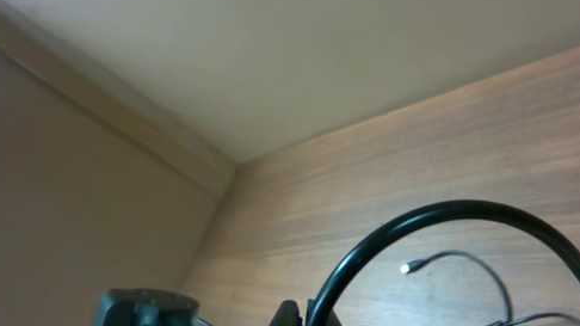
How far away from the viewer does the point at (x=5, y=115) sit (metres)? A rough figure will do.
about 0.78 metres

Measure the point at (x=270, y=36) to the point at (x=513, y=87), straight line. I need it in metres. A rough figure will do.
about 0.37 metres

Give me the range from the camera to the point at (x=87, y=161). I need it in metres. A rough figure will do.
about 0.85 metres

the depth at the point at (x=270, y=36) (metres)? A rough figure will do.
about 0.64 metres

